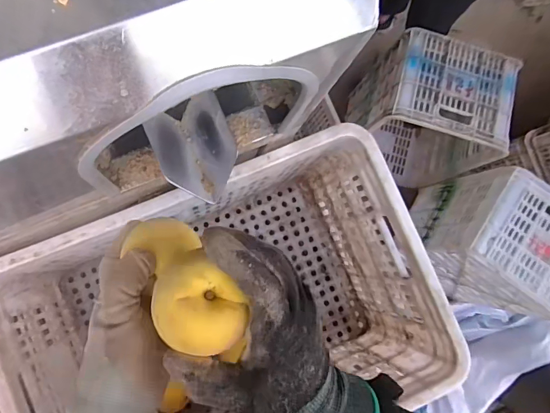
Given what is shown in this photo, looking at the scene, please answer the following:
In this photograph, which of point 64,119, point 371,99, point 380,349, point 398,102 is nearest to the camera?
point 64,119

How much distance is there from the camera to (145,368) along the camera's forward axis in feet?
0.920

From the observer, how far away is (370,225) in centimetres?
62.8

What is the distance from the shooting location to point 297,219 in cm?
80.1

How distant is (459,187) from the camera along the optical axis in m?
1.402

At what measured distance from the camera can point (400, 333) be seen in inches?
26.64

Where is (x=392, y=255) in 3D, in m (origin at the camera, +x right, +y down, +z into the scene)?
(0.166, 0.069, 0.603)

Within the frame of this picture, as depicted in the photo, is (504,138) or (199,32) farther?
(504,138)

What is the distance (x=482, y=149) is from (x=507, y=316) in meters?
0.739

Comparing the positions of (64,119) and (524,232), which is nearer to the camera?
(64,119)

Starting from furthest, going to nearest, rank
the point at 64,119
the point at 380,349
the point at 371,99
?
the point at 371,99
the point at 380,349
the point at 64,119

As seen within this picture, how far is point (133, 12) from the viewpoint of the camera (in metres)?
0.214

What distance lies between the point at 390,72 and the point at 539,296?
739 mm

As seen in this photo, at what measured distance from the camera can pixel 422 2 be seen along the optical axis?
1.188 metres

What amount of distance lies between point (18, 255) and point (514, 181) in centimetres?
119.7

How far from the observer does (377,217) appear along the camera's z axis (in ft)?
1.984

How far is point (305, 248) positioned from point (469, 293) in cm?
91.0

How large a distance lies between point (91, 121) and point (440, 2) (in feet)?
3.808

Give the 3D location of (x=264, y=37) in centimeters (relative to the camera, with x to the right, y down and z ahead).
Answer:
(-0.7, -10.3, 25.3)

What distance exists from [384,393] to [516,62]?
126.2 cm

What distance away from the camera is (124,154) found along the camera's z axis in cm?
43.0

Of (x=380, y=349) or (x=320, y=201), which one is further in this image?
(x=320, y=201)

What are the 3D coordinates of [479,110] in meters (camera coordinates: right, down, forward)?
(0.571, -0.271, 1.213)
